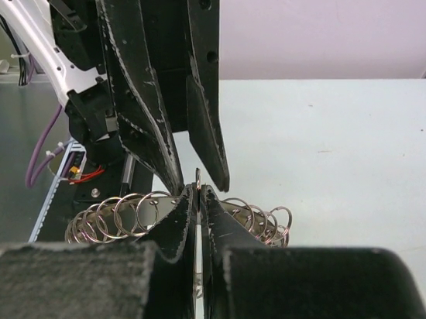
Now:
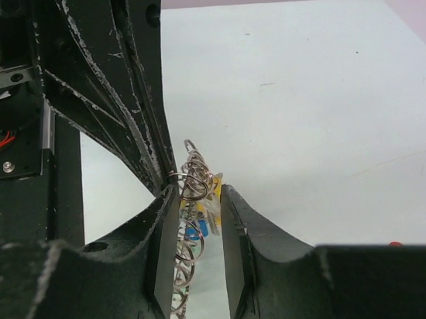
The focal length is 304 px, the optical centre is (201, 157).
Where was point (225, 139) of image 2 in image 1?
[277, 196]
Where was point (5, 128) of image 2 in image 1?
[99, 162]
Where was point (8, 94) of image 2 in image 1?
[107, 136]
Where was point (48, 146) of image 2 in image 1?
[127, 181]
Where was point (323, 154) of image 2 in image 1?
[374, 223]
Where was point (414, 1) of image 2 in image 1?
out of view
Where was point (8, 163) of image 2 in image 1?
[95, 190]
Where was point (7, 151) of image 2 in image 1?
[96, 180]
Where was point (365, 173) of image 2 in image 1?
[419, 249]
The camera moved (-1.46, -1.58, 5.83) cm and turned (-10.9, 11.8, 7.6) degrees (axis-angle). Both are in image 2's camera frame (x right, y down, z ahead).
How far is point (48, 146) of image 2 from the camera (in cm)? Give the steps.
In image 1: (127, 181)
Lens distortion: small
With the camera's turn undone = (127, 181) rotated by (10.9, -11.8, -7.6) degrees = (56, 137)
Parallax in y = 137 - 146 = -9 px, too small to triangulate
Depth: about 41.8 cm
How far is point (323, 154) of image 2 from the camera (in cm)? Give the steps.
In image 1: (374, 223)
Lens distortion: small
With the camera's turn undone = (374, 223) rotated by (10.9, -11.8, -7.6) degrees = (300, 144)
Parallax in x = 300 - 323 = -23 px
Pixels from centre = 300 - 201 = 99 px
Depth = (focal length * move right - pixels from centre * move ahead) / parallax = (304 * (-1.46) - 99 * 5.83) / (-23) = (-443.84 - 577.17) / (-23) = -1021.01 / (-23) = 44.4 cm
